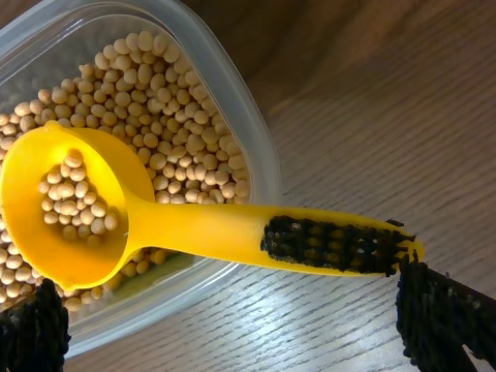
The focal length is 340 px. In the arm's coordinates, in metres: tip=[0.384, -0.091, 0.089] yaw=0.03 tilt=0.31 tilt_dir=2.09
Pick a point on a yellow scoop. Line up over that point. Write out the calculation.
Yellow scoop: at (212, 230)
Spot straight below the gripper: (231, 265)
Gap right in the image ≈ -0.006 m
Gap up in the image ≈ 0.015 m
Image right, in the arm's axes = (cos(yaw), sin(yaw)) = (cos(0.03), sin(0.03)) = (1.000, 0.030)
Image up, in the arm's axes = (-sin(yaw), cos(yaw)) = (-0.030, 1.000)
Move = gap right × image right + gap up × image up = -0.006 × (1.000, 0.030) + 0.015 × (-0.030, 1.000) = (-0.006, 0.015) m
New position = tip + move = (0.384, -0.091) + (-0.006, 0.015) = (0.378, -0.076) m
Distance to move = √((-0.006)² + 0.015²) = 0.016 m
Lined up before moving (within 0.02 m)? 0.016 < 0.02, so yes
